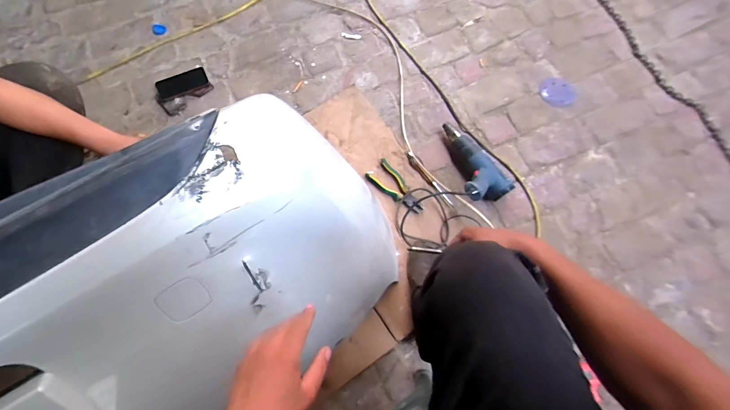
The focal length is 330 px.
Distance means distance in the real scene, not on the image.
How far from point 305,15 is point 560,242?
1120mm

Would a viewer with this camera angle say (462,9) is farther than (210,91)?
Yes

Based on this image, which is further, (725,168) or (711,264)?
(725,168)

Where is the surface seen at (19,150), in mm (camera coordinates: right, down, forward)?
(-773, -121, 742)

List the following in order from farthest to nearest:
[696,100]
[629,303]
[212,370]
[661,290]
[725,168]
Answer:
1. [696,100]
2. [725,168]
3. [661,290]
4. [212,370]
5. [629,303]

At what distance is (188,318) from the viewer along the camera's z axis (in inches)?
20.19

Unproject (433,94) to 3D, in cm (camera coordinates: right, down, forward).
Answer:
(23.0, -36.9, 110.4)

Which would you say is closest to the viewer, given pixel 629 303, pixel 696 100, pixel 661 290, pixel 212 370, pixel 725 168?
pixel 629 303

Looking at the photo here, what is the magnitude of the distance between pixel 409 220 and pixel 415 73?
0.51 metres

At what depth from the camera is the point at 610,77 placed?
1.26 m

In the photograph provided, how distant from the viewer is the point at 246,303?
543 millimetres

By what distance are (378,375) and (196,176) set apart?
2.203 feet

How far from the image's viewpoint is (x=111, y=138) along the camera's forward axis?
0.80 metres

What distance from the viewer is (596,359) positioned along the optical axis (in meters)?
0.41

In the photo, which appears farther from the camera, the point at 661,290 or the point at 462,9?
the point at 462,9

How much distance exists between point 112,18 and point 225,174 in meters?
1.08

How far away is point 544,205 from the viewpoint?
101.2 cm

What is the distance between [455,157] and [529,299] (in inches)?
28.03

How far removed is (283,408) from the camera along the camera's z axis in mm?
374

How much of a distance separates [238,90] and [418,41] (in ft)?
2.07

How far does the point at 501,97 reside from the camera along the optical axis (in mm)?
1114

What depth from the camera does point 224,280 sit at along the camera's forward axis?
1.690 ft

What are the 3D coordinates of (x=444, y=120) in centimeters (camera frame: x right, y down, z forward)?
(25.6, -27.0, 106.4)
